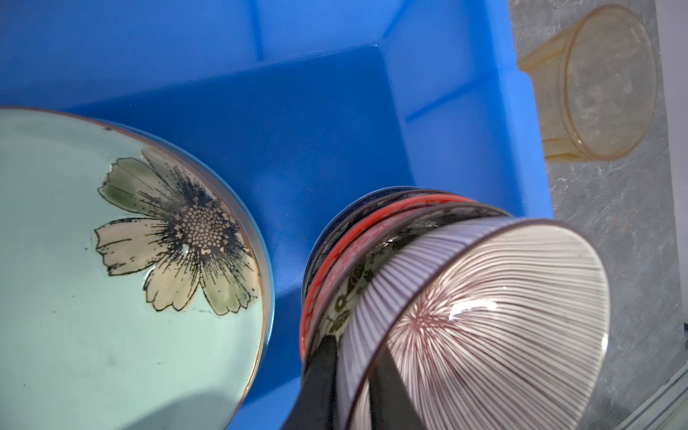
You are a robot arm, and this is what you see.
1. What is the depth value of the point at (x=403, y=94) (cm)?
~18.4 centimetres
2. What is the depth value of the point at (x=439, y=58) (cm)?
~14.2 centimetres
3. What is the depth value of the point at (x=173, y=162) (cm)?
~12.6 centimetres
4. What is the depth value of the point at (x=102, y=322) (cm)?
~13.3 centimetres
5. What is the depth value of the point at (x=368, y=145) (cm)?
~19.5 centimetres
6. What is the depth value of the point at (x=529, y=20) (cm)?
~23.6 centimetres
